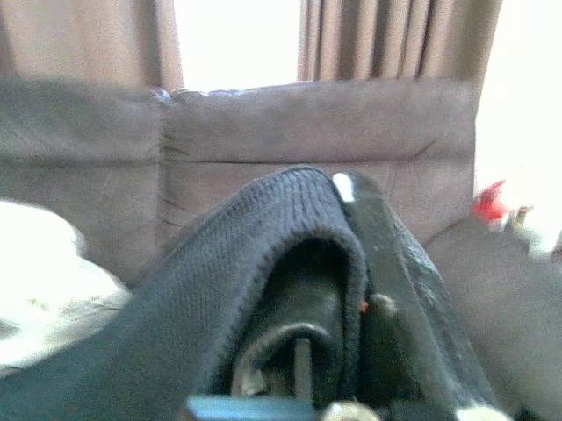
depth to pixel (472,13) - 39in
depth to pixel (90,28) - 42in
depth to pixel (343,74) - 41in
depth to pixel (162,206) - 36in
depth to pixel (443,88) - 38in
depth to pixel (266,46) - 42in
